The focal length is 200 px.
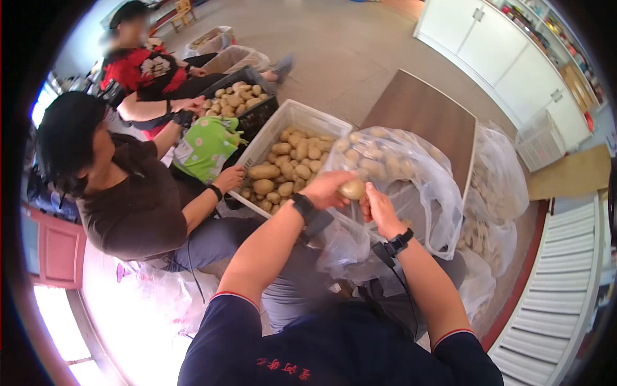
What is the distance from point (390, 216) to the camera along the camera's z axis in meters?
0.43

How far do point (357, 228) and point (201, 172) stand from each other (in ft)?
1.94

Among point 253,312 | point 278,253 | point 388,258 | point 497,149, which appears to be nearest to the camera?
point 253,312

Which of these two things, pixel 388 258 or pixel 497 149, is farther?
pixel 497 149

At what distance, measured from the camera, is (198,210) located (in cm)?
50.1

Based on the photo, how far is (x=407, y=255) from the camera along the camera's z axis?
1.308 ft

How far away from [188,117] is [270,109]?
15.53 inches

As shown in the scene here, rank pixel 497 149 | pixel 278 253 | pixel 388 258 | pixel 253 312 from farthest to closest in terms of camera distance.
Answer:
pixel 497 149 → pixel 388 258 → pixel 278 253 → pixel 253 312

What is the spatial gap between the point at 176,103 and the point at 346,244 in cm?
91.1

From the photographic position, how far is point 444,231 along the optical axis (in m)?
0.59

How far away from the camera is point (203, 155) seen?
0.60m

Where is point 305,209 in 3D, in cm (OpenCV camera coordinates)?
(-3.7, 1.5, 42.2)

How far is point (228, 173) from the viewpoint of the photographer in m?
0.64

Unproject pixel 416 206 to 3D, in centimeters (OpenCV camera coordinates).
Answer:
(34.0, 1.6, 66.2)

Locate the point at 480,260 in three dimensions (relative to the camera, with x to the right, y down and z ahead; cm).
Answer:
(78.3, 29.1, 72.0)

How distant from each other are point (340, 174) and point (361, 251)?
27.5 cm

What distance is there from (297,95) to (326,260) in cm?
107.6

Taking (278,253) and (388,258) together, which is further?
(388,258)

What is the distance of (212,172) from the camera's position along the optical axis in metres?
0.68

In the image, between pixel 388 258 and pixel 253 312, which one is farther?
pixel 388 258

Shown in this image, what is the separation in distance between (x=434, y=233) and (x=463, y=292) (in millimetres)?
404

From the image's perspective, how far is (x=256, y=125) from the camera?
2.782ft

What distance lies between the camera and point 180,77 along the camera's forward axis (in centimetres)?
67.8
